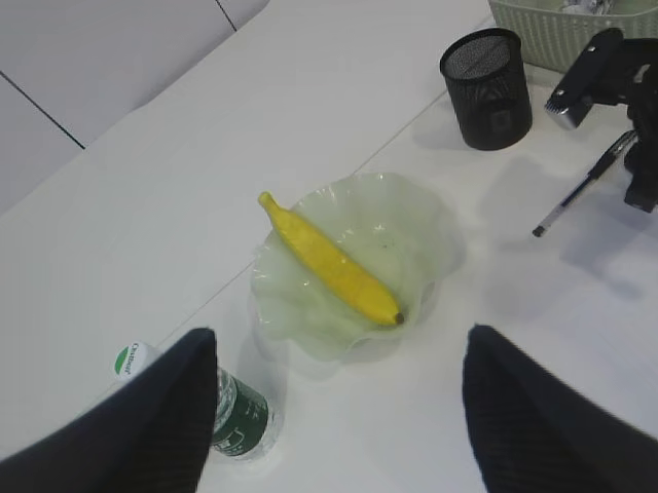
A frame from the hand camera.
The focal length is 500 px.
Operator: What's the distance to the spot at pixel (98, 399) from the camera position? Use centimetres. Leave out the unit.
Robot: 61.5
Operator: Would you say the spot at pixel (230, 257) or the spot at pixel (325, 449) is farther from the camera?
Robot: spot at pixel (230, 257)
Operator: Which object has the greater depth, the spot at pixel (225, 342) or the spot at pixel (129, 20)?
Robot: spot at pixel (129, 20)
Operator: 40 cm — is the spot at pixel (334, 298) closer than that to the camera?
Robot: No.
Operator: I want to know how far the spot at pixel (257, 378) is from the camera. Use centimetres. Leave out the unit.
Robot: 53.6
Operator: What is the Euclidean distance between the spot at pixel (334, 298) and the spot at pixel (98, 399)? Use centimetres. Leave out the unit.
Robot: 31.8
